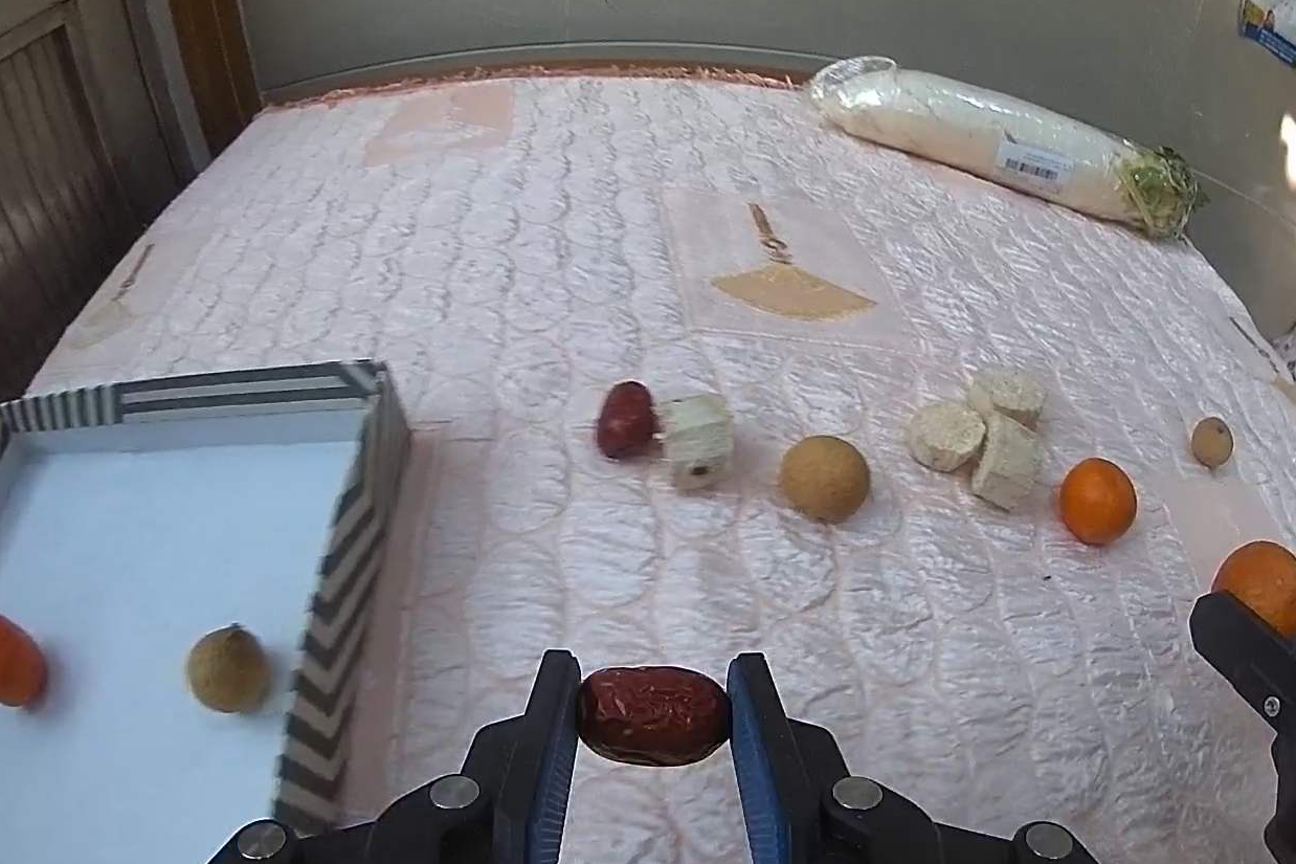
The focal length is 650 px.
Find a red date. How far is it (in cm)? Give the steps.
Position in the image: (655, 717)
Edge pixels: (653, 666), (653, 766)
Size in the image = 766 - 666 = 100 px
True size ≈ 1.8 cm
Depth = focal length × true size / size in the image = 650 × 1.8 / 100 = 11.7 cm
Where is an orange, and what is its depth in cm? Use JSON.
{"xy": [1097, 495], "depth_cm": 18.9}
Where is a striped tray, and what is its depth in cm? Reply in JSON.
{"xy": [184, 405], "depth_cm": 19.1}
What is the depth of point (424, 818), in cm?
7.0
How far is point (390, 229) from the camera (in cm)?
29.3
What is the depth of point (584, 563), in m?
0.190
